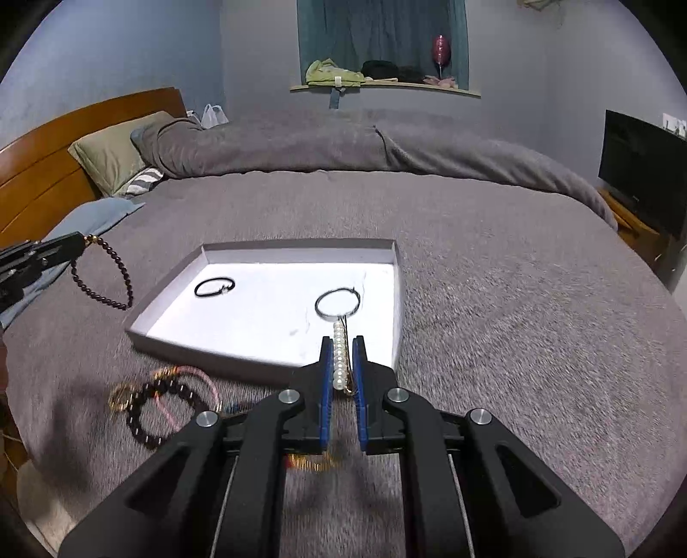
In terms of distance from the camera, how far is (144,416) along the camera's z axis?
169 millimetres

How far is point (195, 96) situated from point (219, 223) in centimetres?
188.5

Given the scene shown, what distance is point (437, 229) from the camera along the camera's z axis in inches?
16.15

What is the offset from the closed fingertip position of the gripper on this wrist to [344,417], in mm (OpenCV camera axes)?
(2, 64, 47)

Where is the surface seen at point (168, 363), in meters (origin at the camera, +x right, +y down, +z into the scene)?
(-0.177, 0.085, 0.221)

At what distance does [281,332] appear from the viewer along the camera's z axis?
0.837ft

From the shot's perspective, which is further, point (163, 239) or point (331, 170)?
point (331, 170)

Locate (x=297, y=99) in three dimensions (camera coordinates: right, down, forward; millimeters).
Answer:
(-370, -1572, 1874)

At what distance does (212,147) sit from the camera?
2.783 ft

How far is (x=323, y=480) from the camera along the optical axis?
0.137m

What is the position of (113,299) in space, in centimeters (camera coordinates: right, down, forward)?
(-37.6, 3.0, 31.9)

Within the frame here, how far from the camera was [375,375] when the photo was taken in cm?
9.2

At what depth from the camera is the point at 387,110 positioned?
110.2 cm

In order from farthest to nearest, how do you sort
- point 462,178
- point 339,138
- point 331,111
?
point 331,111 → point 339,138 → point 462,178

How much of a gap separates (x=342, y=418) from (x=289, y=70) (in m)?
2.492

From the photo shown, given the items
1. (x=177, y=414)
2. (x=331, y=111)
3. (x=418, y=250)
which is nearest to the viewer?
(x=177, y=414)

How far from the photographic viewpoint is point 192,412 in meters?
0.183

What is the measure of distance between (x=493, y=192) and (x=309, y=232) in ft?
1.535

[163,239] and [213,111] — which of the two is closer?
[163,239]

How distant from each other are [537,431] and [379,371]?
0.166m

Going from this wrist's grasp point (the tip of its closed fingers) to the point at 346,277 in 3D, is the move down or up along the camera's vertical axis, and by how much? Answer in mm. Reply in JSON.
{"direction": "up", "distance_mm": 42}

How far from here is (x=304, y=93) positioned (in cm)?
183.4

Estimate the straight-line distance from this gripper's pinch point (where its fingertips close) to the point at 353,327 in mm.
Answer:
122

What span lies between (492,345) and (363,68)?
2.483 m

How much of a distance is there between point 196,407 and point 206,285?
19.5 cm

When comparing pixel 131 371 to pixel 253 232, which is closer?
pixel 131 371

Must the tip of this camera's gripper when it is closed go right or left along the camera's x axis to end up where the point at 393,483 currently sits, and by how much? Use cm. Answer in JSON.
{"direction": "right", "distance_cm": 3.3}
